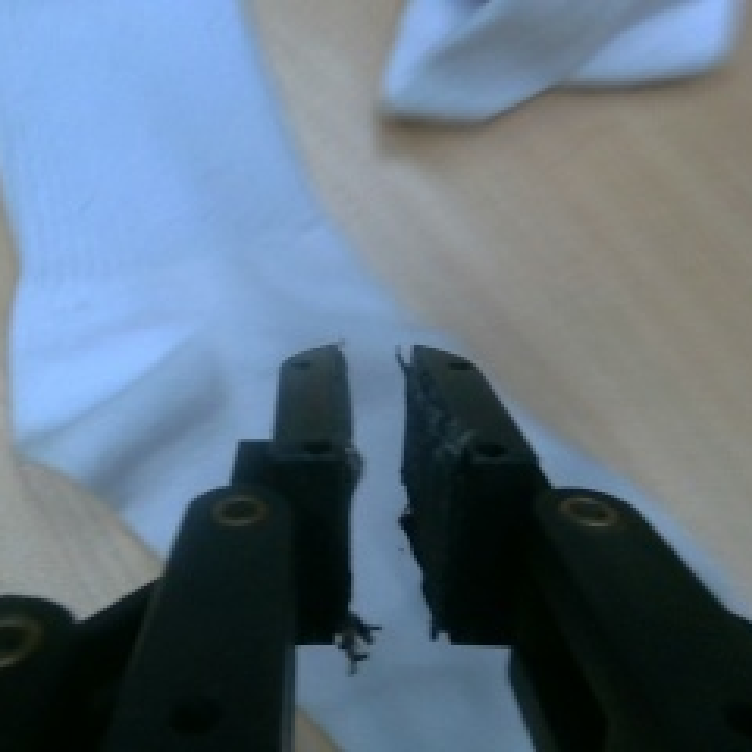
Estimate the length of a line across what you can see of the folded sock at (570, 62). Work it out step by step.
Actual size ≈ 9.0 cm
Endpoints: (386, 62), (715, 62)
Apparent size = 715 − 386 = 329 px
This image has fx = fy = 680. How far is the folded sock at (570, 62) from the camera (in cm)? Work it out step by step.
Distance = focal length × actual size ÷ apparent size = 680 × 9.0 ÷ 329 = 18.6 cm
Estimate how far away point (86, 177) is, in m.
0.164
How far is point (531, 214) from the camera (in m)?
0.174
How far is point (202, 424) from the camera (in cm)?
15.0
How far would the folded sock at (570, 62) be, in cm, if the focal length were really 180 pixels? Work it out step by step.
Distance = focal length × actual size ÷ apparent size = 180 × 9.0 ÷ 329 = 4.9 cm
